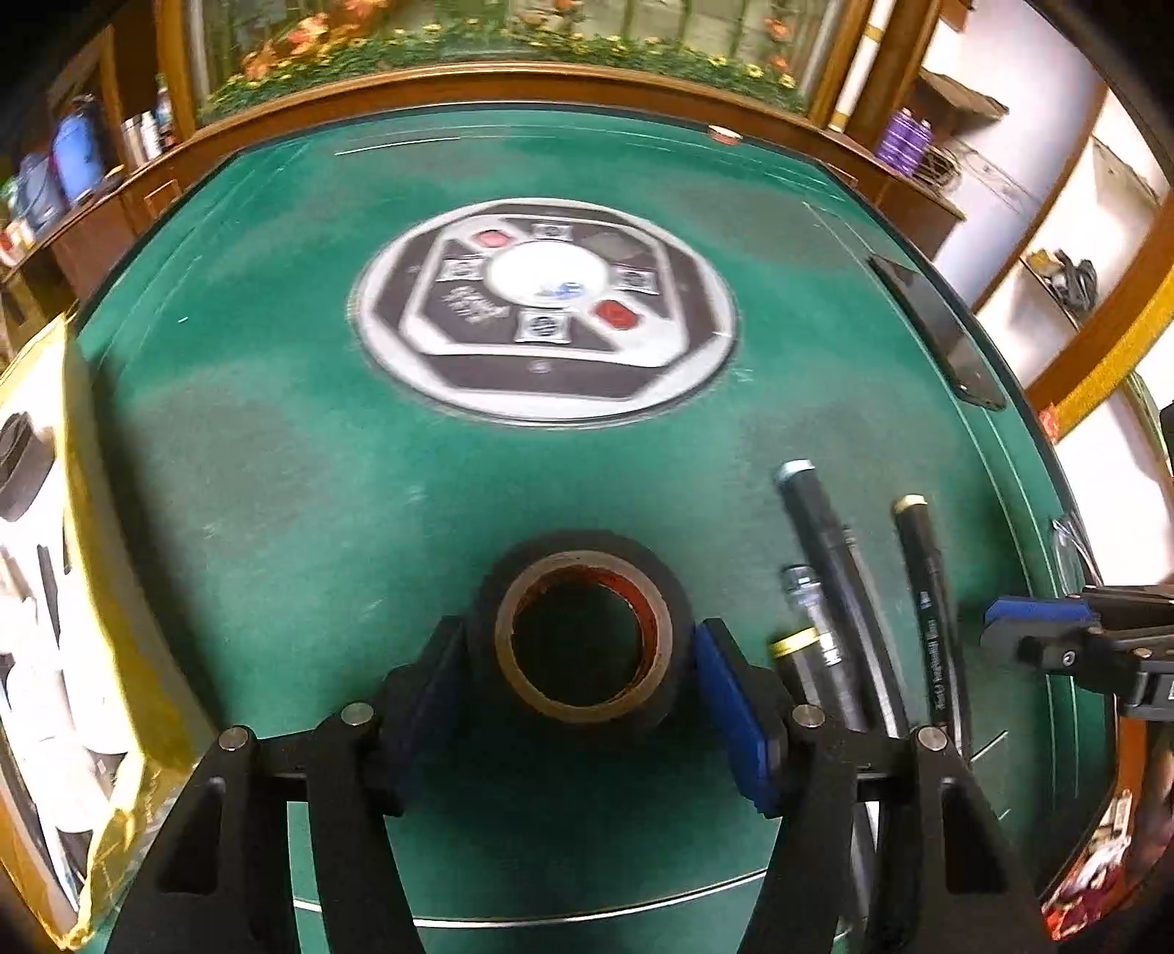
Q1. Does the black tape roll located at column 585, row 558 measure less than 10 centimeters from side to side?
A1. yes

